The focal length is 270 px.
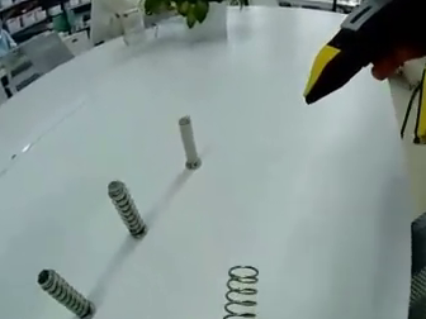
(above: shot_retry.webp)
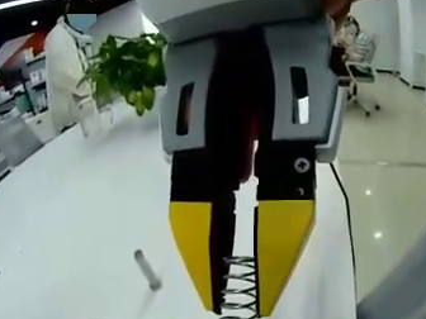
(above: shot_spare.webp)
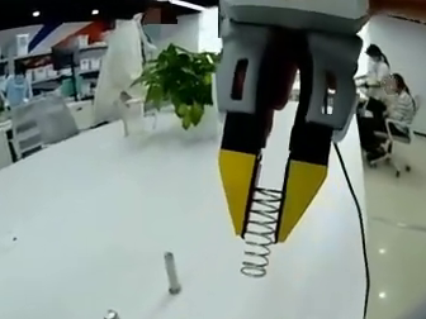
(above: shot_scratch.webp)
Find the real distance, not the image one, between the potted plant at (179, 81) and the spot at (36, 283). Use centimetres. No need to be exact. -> 66
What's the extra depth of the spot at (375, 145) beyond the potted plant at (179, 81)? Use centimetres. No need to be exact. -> 209
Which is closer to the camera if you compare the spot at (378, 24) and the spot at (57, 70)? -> spot at (57, 70)
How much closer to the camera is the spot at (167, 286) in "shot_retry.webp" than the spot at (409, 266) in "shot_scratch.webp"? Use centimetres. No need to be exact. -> 114
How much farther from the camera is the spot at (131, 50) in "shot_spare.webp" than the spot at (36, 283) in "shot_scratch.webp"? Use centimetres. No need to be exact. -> 43
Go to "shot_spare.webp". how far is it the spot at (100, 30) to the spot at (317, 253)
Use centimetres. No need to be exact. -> 667
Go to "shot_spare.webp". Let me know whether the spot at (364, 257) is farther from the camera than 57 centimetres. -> Yep.
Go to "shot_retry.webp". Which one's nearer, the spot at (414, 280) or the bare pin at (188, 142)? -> spot at (414, 280)
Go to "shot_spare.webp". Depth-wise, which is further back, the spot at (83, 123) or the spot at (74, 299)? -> spot at (83, 123)
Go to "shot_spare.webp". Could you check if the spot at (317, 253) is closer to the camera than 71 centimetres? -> Yep.
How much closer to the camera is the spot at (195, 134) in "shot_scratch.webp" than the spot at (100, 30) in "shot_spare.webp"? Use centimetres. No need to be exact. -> 454
